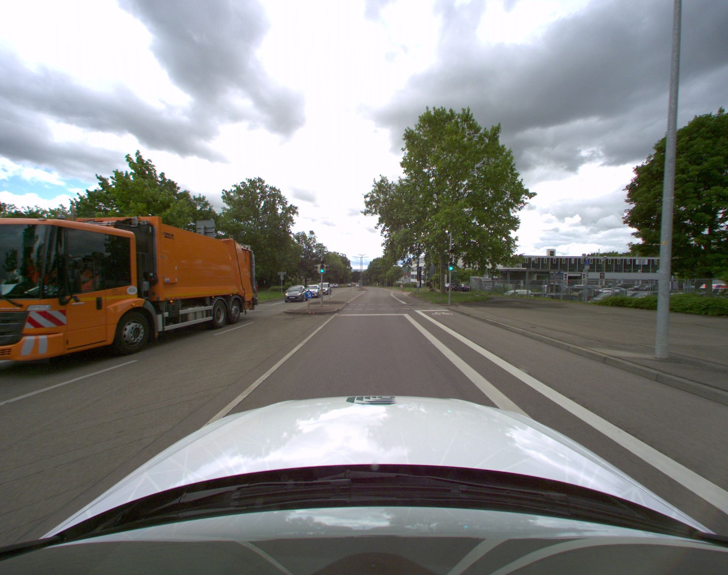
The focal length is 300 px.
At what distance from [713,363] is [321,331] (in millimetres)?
8637

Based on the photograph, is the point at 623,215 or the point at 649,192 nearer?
the point at 649,192

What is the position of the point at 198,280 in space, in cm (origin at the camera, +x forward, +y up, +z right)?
(970, 22, -531)

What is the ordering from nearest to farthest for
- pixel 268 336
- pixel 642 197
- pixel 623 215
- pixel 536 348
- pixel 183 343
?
pixel 536 348, pixel 183 343, pixel 268 336, pixel 642 197, pixel 623 215

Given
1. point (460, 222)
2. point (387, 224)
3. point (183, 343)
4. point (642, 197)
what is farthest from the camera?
point (387, 224)

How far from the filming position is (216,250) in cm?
1089

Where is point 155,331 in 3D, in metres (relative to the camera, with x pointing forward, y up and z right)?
(7.69, -1.11, -5.28)

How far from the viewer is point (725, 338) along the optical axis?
709cm

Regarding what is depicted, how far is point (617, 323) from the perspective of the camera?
32.4 ft

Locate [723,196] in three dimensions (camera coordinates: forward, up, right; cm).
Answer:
(1342, 410, 1641)

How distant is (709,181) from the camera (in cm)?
1398

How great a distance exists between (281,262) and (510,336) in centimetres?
3670

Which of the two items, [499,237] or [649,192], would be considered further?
[499,237]

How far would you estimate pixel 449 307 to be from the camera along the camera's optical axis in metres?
17.0

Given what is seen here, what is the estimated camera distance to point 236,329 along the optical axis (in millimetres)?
10447

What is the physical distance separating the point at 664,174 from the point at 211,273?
39.0 feet

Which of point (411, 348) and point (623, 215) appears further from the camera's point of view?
point (623, 215)

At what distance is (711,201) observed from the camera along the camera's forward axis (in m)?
13.5

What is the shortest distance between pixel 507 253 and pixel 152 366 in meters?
23.8

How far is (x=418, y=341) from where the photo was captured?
25.5 ft

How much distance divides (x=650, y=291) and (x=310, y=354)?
2009 centimetres

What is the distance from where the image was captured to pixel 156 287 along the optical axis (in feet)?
25.5

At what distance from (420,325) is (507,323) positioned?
113 inches
